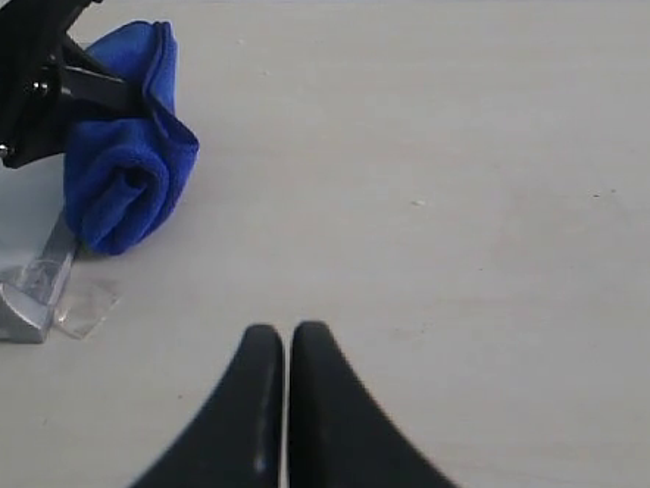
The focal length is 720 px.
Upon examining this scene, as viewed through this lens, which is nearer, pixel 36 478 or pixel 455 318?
pixel 36 478

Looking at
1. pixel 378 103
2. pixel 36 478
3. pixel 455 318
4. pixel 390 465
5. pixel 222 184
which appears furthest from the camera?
pixel 378 103

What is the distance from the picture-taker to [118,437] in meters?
0.305

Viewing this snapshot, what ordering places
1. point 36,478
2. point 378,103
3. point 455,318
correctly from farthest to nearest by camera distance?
point 378,103 > point 455,318 > point 36,478

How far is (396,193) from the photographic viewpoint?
0.437 m

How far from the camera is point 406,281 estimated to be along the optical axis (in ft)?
1.243

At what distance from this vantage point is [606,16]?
62.7 cm

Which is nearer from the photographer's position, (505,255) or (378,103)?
(505,255)

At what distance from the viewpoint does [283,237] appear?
1.328ft

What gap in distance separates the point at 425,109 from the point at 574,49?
158mm

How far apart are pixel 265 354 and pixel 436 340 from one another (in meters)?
0.251

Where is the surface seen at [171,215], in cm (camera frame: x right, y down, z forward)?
(-8.7, -1.6, 40.8)

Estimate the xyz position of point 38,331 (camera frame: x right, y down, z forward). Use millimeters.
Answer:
(-133, 41, 338)

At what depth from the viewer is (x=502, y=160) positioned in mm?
462

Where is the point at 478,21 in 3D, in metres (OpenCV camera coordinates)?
(0.134, -0.194, 0.625)

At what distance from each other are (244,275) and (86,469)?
0.411ft

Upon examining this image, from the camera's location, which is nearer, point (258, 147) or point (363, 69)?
point (258, 147)

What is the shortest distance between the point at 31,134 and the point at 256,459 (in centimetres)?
30.7

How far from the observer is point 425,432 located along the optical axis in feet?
1.013

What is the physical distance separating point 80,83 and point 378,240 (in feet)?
0.583

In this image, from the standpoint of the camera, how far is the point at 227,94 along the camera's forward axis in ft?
1.731

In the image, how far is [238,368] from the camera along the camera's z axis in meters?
0.098

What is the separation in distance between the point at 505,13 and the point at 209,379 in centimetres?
46.2
